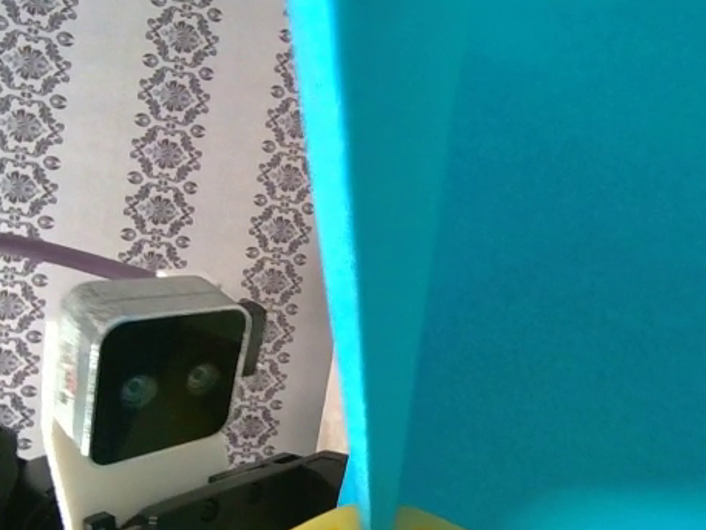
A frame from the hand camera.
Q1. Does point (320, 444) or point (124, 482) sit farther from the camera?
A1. Point (320, 444).

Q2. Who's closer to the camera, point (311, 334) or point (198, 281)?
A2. Point (198, 281).

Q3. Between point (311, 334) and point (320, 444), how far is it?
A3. 12.9 cm.

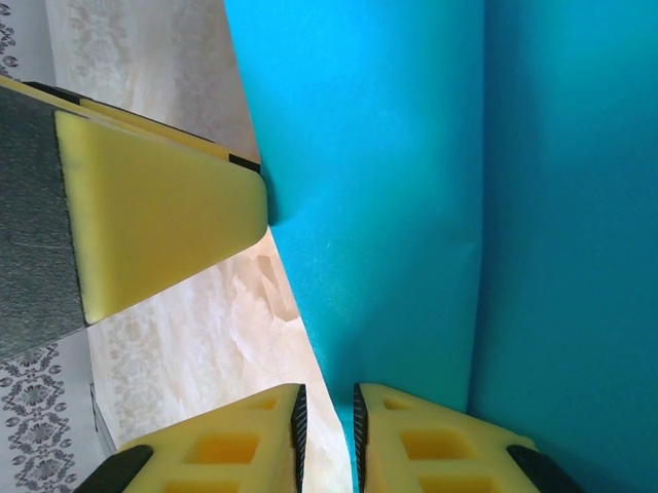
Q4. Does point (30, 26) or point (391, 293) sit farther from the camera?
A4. Point (30, 26).

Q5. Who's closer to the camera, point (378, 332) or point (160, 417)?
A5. Point (378, 332).

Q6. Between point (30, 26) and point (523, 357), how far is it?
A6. 66.7 cm.

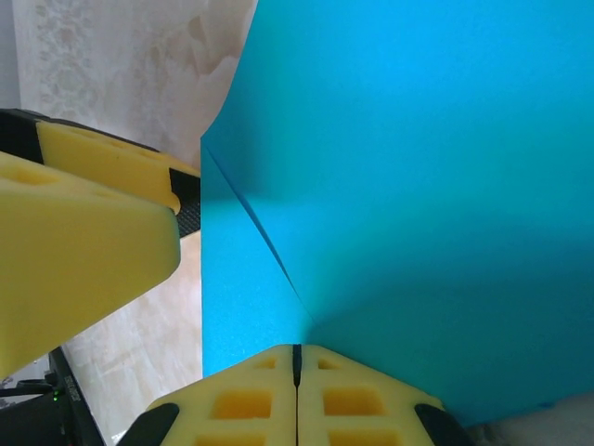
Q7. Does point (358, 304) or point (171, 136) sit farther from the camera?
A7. Point (171, 136).

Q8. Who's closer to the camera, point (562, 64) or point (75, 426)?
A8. Point (562, 64).

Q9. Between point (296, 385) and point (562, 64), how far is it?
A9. 6.9 cm.

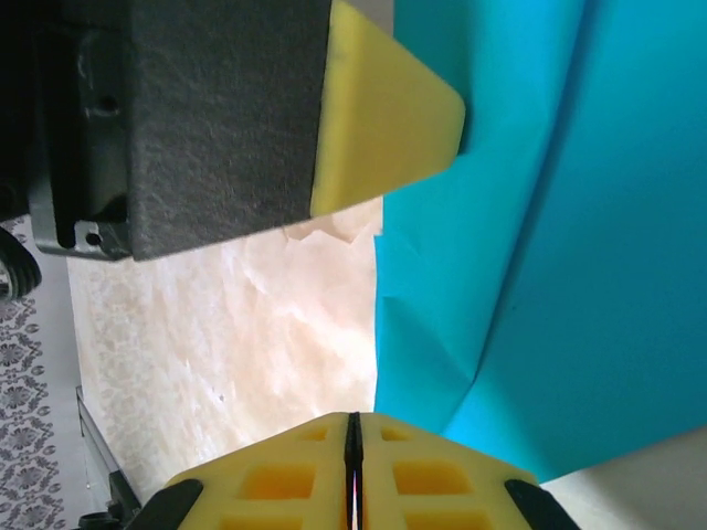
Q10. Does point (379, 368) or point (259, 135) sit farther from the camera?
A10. Point (379, 368).

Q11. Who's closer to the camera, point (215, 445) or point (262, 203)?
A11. Point (262, 203).

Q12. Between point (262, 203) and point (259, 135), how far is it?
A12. 1.1 cm.

